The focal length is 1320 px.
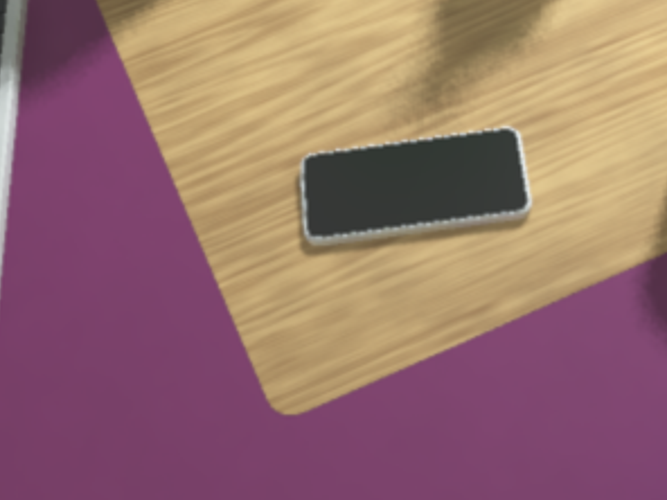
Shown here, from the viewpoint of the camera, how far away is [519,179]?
84.1cm

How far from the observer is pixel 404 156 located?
0.864 metres

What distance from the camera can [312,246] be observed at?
847mm

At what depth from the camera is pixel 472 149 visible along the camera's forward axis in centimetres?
85.9

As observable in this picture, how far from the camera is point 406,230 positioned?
0.836 meters
